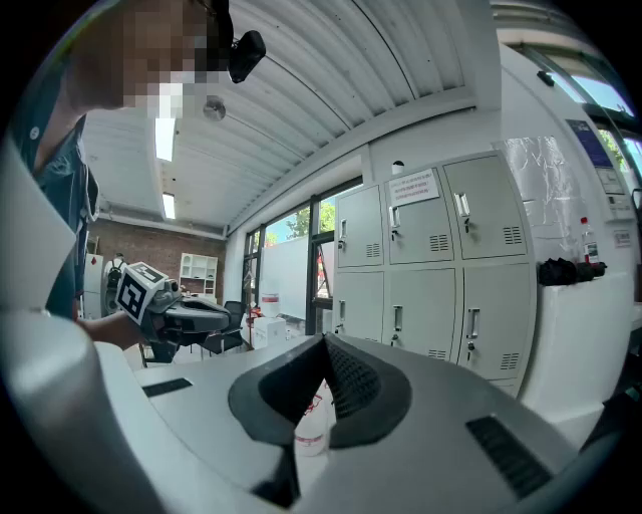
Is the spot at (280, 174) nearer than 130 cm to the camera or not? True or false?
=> False
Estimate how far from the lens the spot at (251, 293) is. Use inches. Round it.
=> Approximately 130 in
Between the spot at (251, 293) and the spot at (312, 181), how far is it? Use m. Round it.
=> Approximately 2.79 m
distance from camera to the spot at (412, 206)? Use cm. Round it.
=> Approximately 62 cm
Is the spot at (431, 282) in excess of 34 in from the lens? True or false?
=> False
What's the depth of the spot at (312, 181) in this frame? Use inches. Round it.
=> Approximately 75 in
